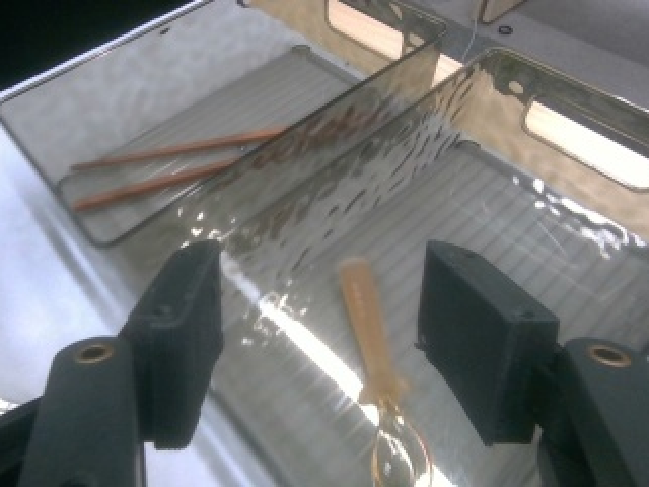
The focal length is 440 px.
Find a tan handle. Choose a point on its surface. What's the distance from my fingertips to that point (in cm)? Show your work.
Where the fingertips would meet: at (316, 269), depth: about 11.2 cm
Tan handle: at (384, 388), depth: about 23.3 cm
Forward = object depth - fingertip depth = 23.3 - 11.2 = 12.1 cm
Right of the fingertips: about 4.6 cm
Down from the fingertips: about 7.0 cm
Total distance = sqrt(forward^2 + right^2 + down^2) = sqrt(12.1^2 + 4.6^2 + 7.0^2) = 14.7 cm
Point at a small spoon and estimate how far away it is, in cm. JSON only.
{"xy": [400, 455], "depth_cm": 21.6}
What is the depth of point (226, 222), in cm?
25.3
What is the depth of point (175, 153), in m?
0.34
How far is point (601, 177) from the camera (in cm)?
26.9
